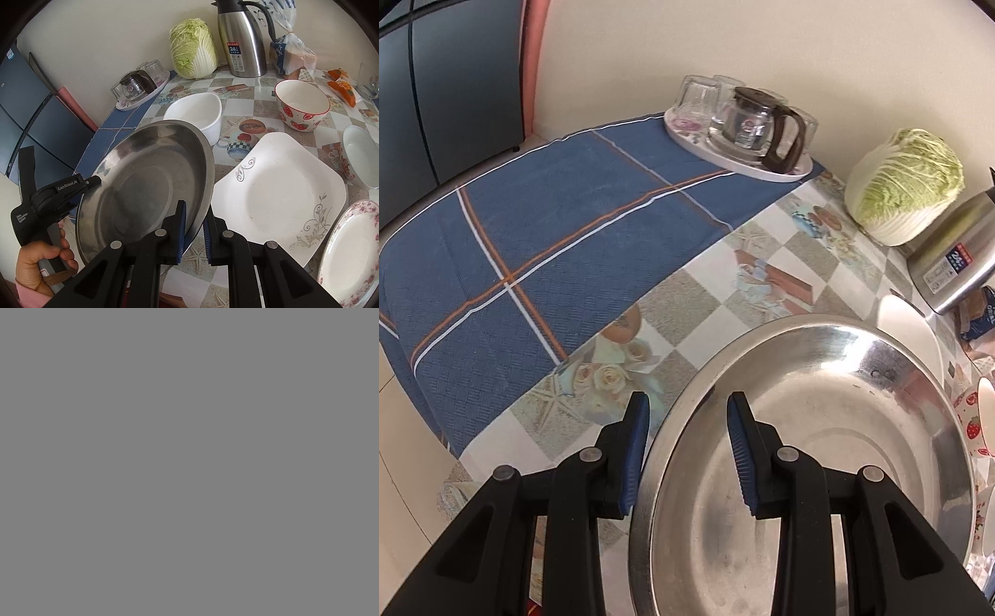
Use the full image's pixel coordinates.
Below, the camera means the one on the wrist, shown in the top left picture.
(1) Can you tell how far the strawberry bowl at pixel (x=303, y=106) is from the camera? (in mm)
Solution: The strawberry bowl at pixel (x=303, y=106) sits about 234 mm away.
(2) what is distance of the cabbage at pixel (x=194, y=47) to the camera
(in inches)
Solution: Estimated at 12.0 in.
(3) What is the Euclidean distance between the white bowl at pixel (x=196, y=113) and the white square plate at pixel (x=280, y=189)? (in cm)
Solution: Somewhere around 22.5 cm.
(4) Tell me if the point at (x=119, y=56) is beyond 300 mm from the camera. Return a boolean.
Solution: True
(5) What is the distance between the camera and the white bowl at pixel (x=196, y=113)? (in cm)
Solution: Around 30.3 cm.
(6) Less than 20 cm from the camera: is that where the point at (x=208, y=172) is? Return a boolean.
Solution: True
